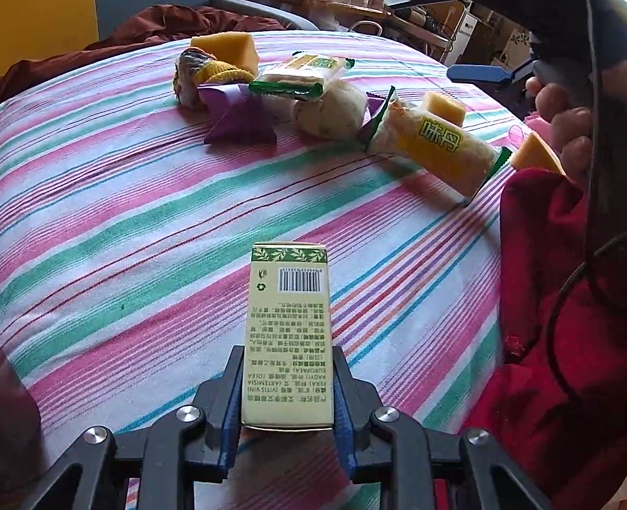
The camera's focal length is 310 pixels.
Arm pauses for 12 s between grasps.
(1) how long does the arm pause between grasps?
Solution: It pauses for 12 s between grasps.
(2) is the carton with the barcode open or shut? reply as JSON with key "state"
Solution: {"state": "shut"}
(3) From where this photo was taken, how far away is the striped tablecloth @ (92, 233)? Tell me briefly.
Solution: I'd estimate 0.142 meters.
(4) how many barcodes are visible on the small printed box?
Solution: There is one barcode on the box.
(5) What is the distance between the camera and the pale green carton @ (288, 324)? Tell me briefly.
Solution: 0.101 meters, roughly.
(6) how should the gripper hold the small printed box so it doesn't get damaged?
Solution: Grip it lightly by its two sides so the thin card doesn't crush.
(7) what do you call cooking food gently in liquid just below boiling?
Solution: Simmering
